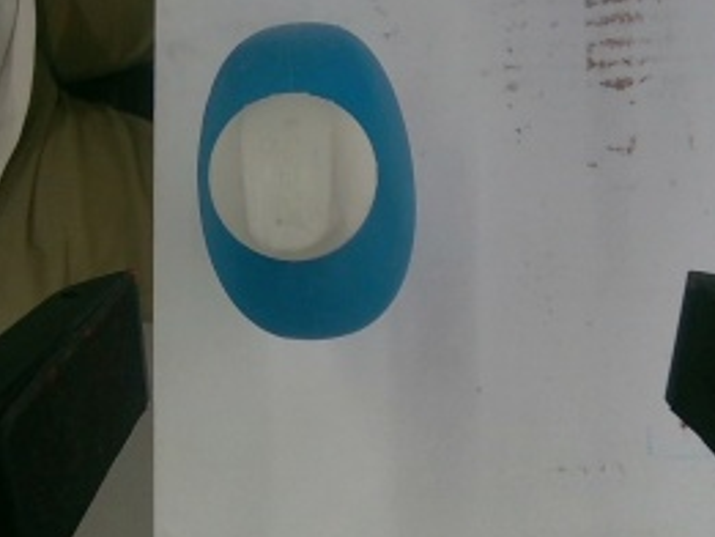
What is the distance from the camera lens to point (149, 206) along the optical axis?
41.7cm

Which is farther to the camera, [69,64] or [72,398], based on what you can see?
[69,64]

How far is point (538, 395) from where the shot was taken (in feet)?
1.007

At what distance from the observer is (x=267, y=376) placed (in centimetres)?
30.8

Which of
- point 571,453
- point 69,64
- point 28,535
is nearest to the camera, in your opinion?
point 28,535

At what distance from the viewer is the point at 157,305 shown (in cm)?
30.9

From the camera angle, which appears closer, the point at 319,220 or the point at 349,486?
the point at 319,220

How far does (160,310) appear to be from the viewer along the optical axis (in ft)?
1.013

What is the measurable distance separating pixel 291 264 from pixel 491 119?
212 millimetres

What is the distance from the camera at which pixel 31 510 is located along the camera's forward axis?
2.54 inches

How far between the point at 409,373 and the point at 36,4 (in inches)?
14.84

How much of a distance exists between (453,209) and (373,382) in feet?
0.322

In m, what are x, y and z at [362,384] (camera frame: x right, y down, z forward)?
(0.003, 0.060, 0.307)

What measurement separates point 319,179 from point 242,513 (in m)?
0.251

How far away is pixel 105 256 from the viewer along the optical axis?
0.409 meters

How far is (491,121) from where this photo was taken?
1.014ft

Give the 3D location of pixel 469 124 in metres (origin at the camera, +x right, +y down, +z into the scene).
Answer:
(0.058, -0.075, 0.309)

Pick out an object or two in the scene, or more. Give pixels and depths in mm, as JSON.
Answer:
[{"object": "bottle", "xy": [319, 286], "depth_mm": 135}]
